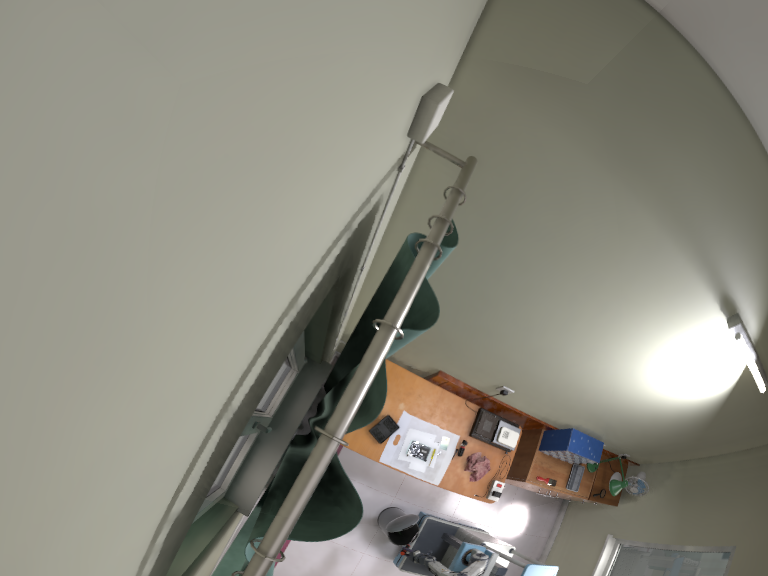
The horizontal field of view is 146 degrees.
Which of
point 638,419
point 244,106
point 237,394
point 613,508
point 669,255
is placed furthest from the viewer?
point 613,508

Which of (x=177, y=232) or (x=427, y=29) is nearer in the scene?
(x=177, y=232)

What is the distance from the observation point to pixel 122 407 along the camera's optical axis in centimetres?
10.3

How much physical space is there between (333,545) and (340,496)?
2288mm

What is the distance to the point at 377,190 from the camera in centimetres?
47.1

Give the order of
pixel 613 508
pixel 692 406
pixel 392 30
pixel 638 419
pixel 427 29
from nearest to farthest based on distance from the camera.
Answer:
pixel 392 30 → pixel 427 29 → pixel 692 406 → pixel 638 419 → pixel 613 508

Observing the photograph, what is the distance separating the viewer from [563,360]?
1070 mm

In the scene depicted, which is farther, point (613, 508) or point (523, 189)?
point (613, 508)

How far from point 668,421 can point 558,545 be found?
2163mm

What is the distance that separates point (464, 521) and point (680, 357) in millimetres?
2388

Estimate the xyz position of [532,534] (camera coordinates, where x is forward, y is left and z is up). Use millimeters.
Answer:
(2129, -1552, -2577)

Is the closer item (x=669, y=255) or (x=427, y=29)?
(x=427, y=29)

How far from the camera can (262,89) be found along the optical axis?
0.101 m

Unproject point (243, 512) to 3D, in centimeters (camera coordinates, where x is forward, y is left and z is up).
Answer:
(102.6, 65.7, -104.9)

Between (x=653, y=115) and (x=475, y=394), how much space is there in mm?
1790

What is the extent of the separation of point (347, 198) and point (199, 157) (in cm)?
24.7

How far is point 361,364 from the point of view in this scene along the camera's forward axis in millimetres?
320

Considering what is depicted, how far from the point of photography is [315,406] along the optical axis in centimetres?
231.3

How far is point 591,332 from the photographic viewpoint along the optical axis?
33.87 inches

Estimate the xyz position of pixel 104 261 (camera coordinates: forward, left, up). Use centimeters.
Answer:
(7.0, 9.3, 0.9)

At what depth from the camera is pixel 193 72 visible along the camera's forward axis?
6.4cm

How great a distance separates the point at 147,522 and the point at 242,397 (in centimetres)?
19.7

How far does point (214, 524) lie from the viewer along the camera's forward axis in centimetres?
74.0
